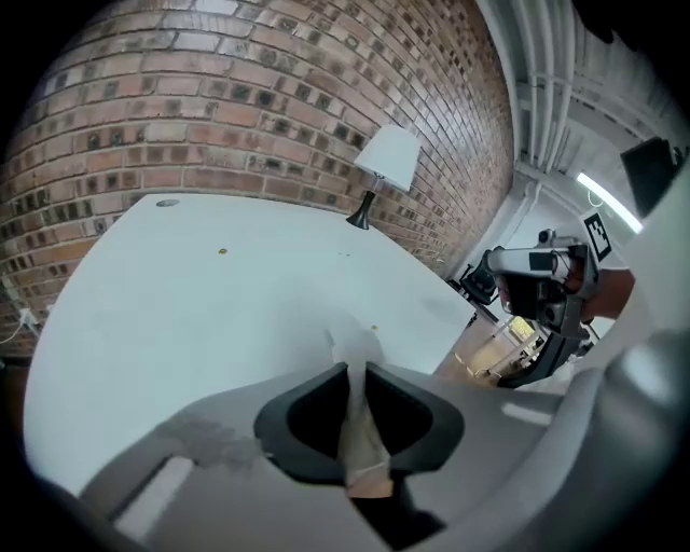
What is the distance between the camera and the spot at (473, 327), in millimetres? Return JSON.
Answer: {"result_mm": 2104}
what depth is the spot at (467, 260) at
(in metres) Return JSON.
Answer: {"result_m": 2.760}
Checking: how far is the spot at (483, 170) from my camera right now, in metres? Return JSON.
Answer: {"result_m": 1.089}
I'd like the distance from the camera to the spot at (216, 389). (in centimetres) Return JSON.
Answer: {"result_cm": 8.8}
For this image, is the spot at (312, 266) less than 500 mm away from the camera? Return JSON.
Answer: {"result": true}
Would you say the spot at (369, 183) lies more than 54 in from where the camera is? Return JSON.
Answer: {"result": false}
